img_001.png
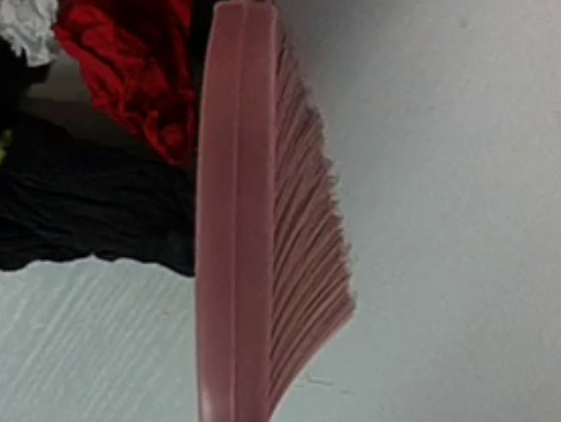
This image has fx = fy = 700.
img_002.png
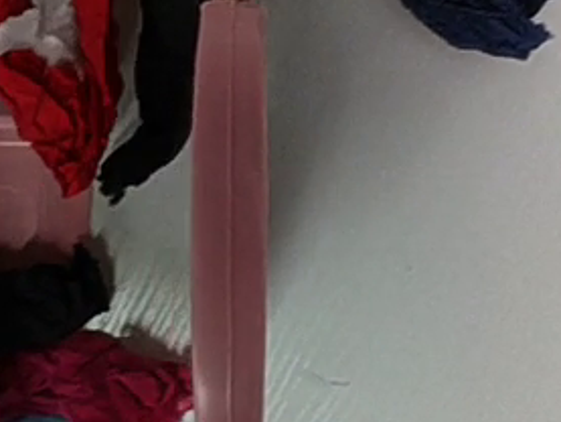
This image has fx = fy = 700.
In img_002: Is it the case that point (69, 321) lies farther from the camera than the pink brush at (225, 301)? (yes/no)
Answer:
Yes.
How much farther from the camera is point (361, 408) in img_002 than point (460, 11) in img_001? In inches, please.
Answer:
1.7
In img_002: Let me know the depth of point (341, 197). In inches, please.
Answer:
8.8
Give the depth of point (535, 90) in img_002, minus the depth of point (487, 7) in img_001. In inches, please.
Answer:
1.3
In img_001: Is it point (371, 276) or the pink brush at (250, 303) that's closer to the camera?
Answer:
pink brush at (250, 303)
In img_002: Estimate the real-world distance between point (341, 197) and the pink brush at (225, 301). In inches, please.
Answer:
5.4
